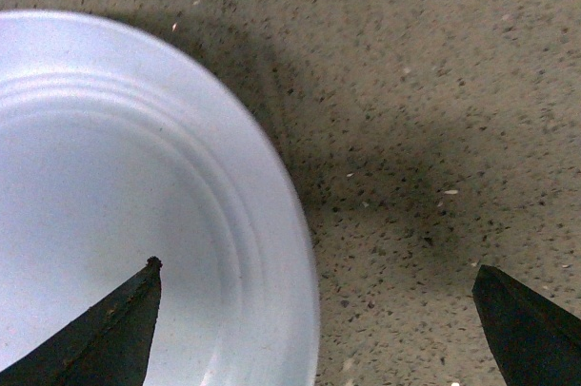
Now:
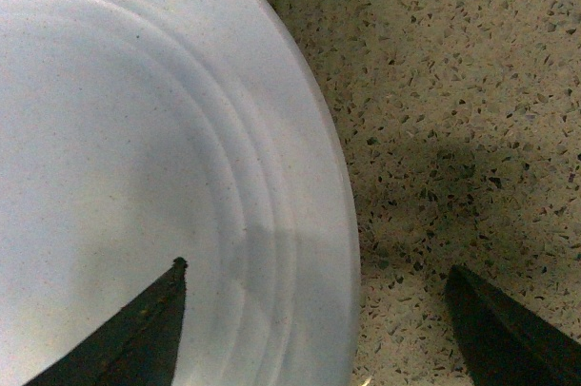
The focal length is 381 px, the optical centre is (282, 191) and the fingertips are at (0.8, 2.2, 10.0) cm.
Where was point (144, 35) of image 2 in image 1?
[165, 128]
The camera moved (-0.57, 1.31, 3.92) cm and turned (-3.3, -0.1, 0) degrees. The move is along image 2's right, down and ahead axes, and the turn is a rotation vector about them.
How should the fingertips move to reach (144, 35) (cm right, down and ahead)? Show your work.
In image 1: (165, 128)
Lens distortion: small
With the camera's turn undone = (165, 128) rotated by (3.3, 0.1, 0) degrees = (164, 105)
Parallax in y = 105 - 35 = 70 px
Pixels from centre = 105 - 191 = -86 px
Depth = (focal length * move down - pixels from centre * move ahead) / parallax = (381 * 1.31 - (-86) * 3.92) / 70 = (499.11 - (-337.12)) / 70 = 836.23 / 70 = 11.9 cm
Right of the camera = (x - centre x) * depth / focal length = (144 - 282) * 11.9 / 381 = -4.3 cm
Down from the camera = (y - centre y) * depth / focal length = (35 - 191) * 11.9 / 381 = -4.9 cm
Offset = (right, down, depth) - fingertips = (-4.3, -4.9, 11.9) - (0.8, 2.2, 10.0) = (-5.1, -7.1, 1.9) cm
Between the fingers? no
